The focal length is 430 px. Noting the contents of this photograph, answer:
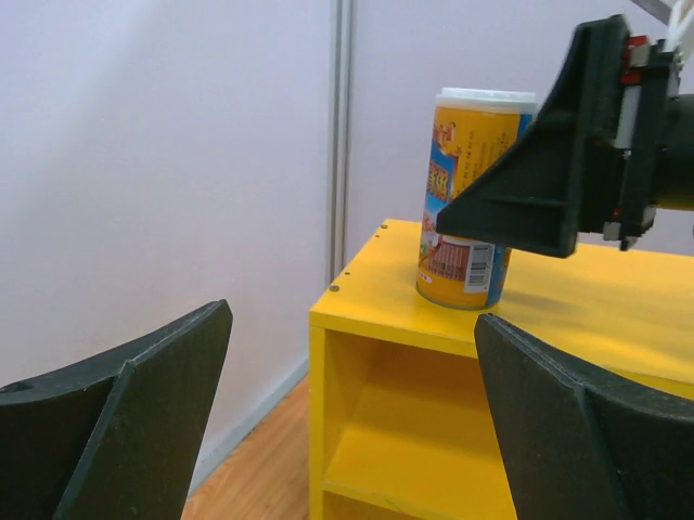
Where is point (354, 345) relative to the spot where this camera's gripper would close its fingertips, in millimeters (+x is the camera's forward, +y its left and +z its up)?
(235, -1, -55)

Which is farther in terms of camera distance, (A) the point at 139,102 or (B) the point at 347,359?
(A) the point at 139,102

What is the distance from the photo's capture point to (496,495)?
0.34 meters

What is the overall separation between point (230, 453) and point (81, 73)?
503mm

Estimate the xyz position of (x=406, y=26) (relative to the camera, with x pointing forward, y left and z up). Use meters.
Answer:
(0.652, -0.081, 0.369)

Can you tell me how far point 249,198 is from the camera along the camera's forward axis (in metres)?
0.59

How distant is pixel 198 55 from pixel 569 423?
0.50m

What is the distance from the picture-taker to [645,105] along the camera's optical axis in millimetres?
189

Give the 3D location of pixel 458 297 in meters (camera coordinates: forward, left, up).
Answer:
(0.300, -0.074, -0.024)

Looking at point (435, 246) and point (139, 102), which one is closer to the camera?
point (435, 246)

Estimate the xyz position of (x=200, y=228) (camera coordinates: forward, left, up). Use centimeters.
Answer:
(51.4, 18.7, 4.4)

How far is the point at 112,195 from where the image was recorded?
402 mm

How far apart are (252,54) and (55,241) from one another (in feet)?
1.07

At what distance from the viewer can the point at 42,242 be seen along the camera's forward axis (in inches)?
13.89

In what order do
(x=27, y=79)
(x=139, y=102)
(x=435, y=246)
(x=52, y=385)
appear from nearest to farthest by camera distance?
(x=52, y=385)
(x=435, y=246)
(x=27, y=79)
(x=139, y=102)

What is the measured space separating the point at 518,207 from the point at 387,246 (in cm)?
20.6

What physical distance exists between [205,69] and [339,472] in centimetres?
44.1

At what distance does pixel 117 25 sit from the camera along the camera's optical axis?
1.222ft

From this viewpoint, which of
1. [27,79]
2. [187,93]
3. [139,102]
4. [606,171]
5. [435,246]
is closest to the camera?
[606,171]

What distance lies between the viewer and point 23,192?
332 mm

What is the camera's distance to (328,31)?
26.68 inches

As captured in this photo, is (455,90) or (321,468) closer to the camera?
(455,90)

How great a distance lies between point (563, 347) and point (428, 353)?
27.3cm

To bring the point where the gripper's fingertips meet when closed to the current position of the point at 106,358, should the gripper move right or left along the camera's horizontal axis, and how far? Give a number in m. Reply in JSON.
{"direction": "left", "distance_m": 0.054}

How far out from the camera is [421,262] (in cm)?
31.9

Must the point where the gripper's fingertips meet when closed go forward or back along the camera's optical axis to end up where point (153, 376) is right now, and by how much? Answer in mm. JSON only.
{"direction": "back", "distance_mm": 55}

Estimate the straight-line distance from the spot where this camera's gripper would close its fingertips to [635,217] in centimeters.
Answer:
14.8
